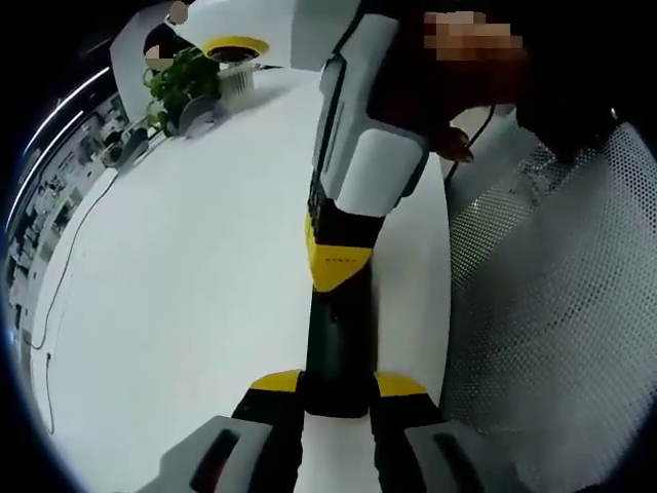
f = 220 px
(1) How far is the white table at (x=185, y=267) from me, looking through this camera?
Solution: 6.5 in
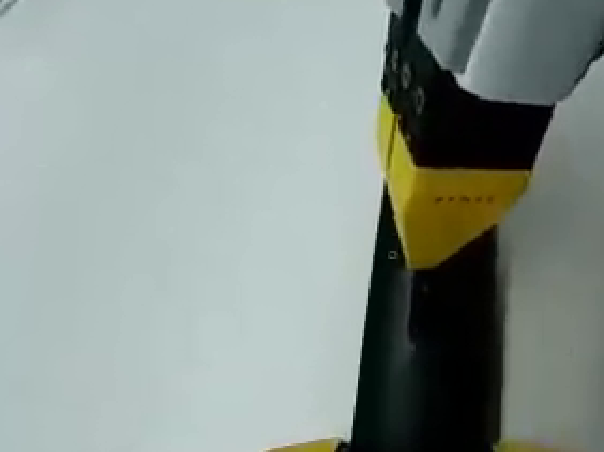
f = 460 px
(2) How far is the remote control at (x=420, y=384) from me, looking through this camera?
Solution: 4.6 in
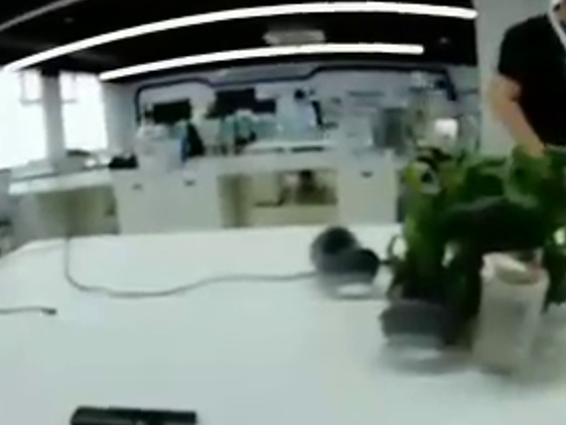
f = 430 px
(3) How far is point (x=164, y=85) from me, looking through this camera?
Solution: 193.0 in
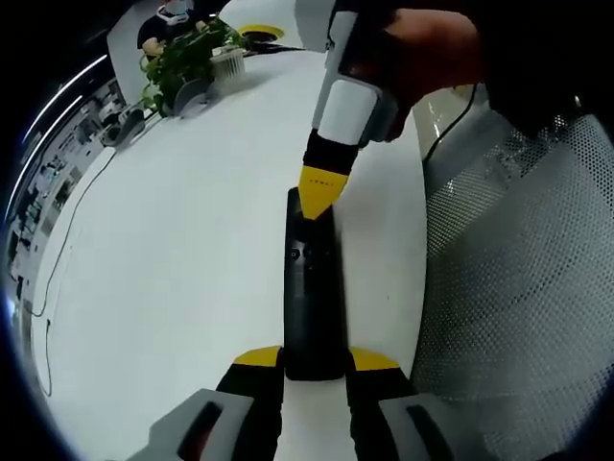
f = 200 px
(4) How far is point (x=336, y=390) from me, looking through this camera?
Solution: 4.3 in
